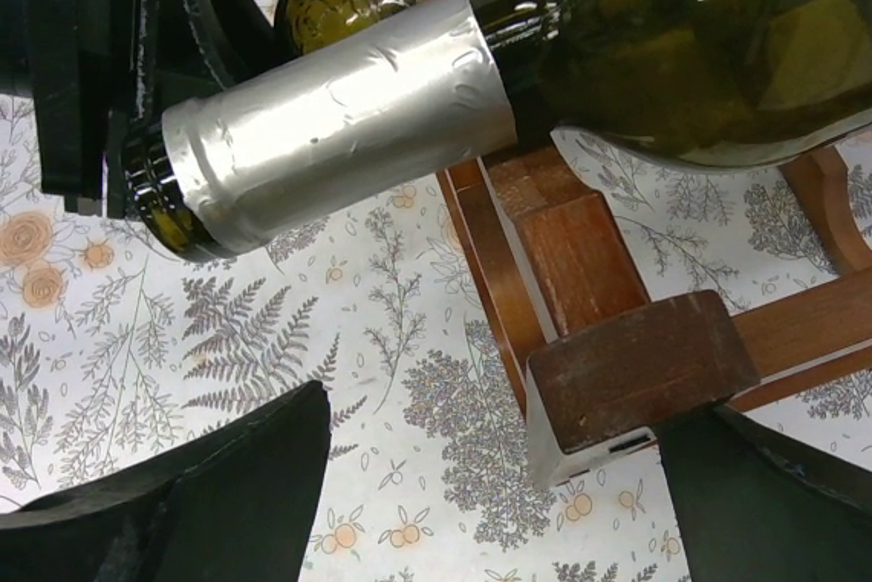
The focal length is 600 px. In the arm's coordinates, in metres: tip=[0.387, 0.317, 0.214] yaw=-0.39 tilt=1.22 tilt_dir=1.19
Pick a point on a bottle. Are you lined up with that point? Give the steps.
Bottle: at (701, 57)
Going straight down, the gripper lands at: (504, 478)
Error right in the image ≈ 0.041 m
Error up in the image ≈ 0.046 m
Image right, in the arm's axes = (cos(yaw), sin(yaw)) = (cos(-0.39), sin(-0.39)) = (0.925, -0.380)
Image up, in the arm's axes = (-sin(yaw), cos(yaw)) = (0.380, 0.925)
Move = error right × image right + error up × image up = 0.041 × (0.925, -0.380) + 0.046 × (0.380, 0.925) = (0.055, 0.027) m
Target = tip + move = (0.387, 0.317) + (0.055, 0.027) = (0.442, 0.344) m
Distance to move = √(0.055² + 0.027²) = 0.061 m
Lined up (within 0.02 m)? 0.061 ≥ 0.02, so no
